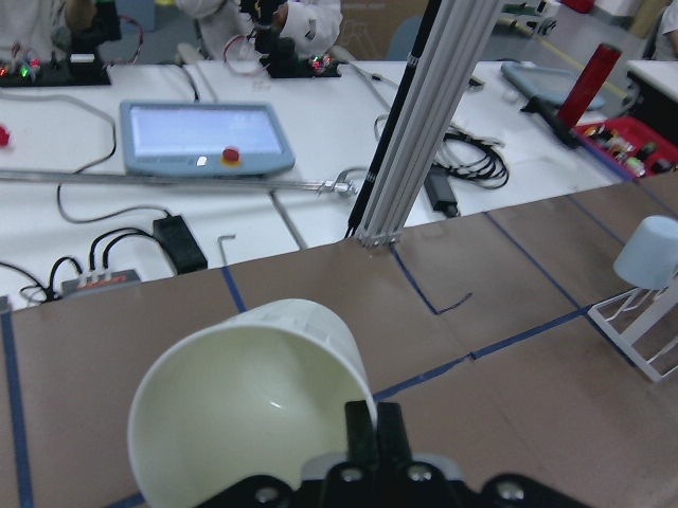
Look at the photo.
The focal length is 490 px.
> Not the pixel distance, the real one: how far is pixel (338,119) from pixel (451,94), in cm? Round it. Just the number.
60
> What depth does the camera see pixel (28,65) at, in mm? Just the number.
948
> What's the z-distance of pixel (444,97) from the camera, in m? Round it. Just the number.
0.58
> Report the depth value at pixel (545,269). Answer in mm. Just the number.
808
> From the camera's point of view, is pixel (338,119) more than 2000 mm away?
No
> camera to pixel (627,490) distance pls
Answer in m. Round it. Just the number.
0.55
